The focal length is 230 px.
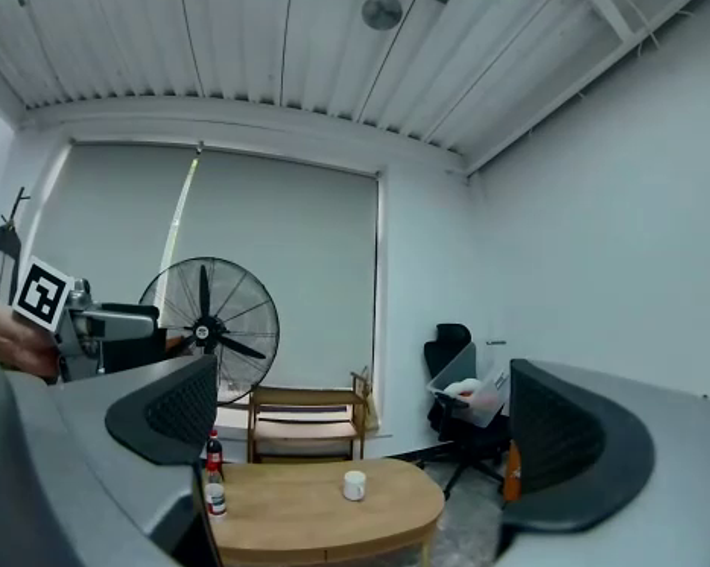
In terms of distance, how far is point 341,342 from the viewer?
1.830 m

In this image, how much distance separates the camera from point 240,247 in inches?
66.95

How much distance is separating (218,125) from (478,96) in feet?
7.325

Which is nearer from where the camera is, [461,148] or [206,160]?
[206,160]

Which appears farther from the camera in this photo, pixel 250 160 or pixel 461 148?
pixel 461 148

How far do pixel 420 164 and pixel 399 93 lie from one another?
751 mm

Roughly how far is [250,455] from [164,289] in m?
1.027

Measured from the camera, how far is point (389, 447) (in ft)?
5.272

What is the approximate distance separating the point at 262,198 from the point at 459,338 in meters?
2.024

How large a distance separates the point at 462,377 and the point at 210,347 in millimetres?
1753

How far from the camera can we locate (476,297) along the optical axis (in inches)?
79.42

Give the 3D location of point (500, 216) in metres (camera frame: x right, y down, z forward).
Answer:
(1.390, -0.604, 1.911)

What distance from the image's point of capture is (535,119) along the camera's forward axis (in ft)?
4.261

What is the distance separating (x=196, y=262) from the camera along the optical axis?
109.3 cm

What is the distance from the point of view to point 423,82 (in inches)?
52.98

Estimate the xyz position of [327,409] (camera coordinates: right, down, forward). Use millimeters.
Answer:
(-215, 1005, 1748)

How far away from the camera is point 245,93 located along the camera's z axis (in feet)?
4.803

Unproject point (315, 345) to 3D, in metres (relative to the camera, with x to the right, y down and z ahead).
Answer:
(-0.303, 0.484, 1.767)

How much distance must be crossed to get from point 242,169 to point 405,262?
1.638 metres

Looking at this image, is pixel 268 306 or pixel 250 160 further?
pixel 250 160

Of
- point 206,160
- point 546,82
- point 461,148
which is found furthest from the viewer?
point 461,148

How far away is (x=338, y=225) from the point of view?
1.955m

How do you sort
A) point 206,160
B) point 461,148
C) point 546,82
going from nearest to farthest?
point 546,82 → point 206,160 → point 461,148
